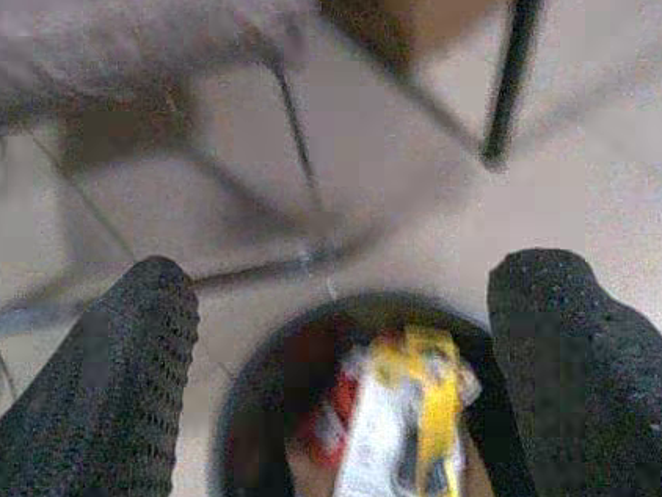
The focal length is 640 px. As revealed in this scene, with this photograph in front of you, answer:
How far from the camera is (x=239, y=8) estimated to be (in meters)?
0.393

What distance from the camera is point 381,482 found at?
0.516 m

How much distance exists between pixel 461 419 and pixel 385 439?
6.8 centimetres

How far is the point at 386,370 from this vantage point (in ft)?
1.771

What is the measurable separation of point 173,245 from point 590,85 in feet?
1.872

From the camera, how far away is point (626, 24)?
2.931 ft

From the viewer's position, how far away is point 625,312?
3.13 inches

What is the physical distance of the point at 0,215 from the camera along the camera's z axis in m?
0.820

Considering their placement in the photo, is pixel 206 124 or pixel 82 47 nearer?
pixel 82 47

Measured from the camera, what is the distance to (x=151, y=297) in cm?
8.6

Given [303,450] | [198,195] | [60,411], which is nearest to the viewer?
[60,411]

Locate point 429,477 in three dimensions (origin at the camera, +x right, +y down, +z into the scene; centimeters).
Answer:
(7.5, 17.8, 51.1)

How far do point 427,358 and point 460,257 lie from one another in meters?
0.251

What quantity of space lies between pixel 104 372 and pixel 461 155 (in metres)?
0.771

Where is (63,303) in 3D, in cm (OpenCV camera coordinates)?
(-32.2, 6.6, 76.0)

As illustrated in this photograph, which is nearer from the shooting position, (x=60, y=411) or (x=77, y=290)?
(x=60, y=411)

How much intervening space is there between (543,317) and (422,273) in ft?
2.224

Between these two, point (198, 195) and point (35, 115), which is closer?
point (35, 115)

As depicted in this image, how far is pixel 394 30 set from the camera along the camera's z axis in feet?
2.855

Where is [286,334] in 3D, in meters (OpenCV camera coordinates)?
(-0.035, 0.067, 0.506)

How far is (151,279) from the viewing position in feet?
0.296

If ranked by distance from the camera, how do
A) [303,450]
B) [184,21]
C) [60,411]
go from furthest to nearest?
[303,450] > [184,21] > [60,411]

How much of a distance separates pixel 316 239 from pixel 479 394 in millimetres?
309
